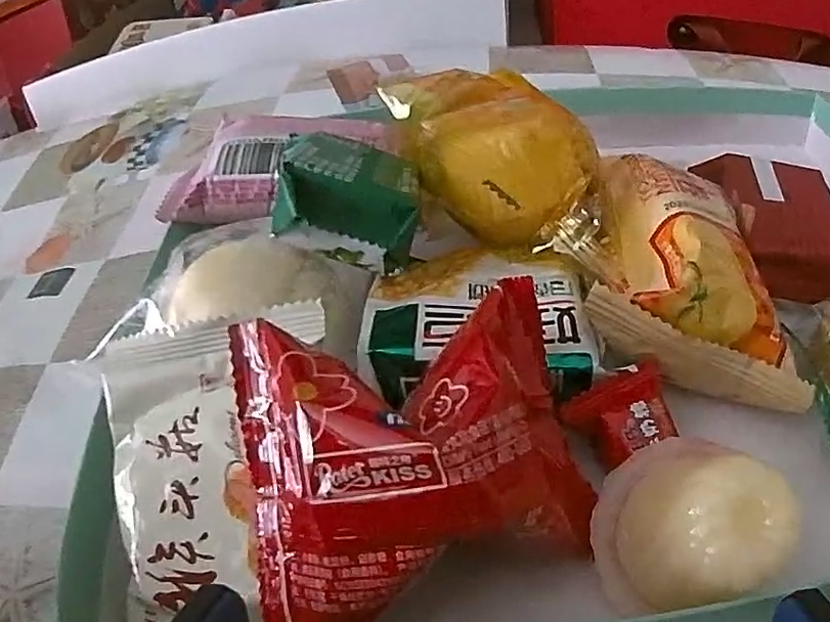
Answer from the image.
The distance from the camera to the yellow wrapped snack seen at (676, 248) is 0.159 metres.
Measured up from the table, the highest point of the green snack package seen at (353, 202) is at 0.064 metres.
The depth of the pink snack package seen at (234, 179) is 0.208 metres.
